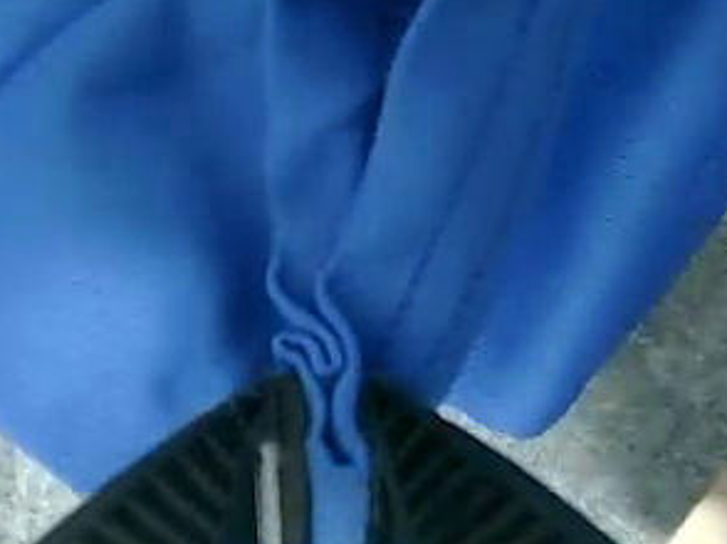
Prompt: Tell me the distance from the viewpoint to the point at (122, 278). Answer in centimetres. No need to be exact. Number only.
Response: 16

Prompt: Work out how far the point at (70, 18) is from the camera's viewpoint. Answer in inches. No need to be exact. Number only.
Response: 6

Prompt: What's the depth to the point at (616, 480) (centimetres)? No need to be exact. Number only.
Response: 22

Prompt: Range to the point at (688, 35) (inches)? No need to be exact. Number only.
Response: 6

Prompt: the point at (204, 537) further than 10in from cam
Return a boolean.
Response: False

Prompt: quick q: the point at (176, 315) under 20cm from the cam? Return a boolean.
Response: True

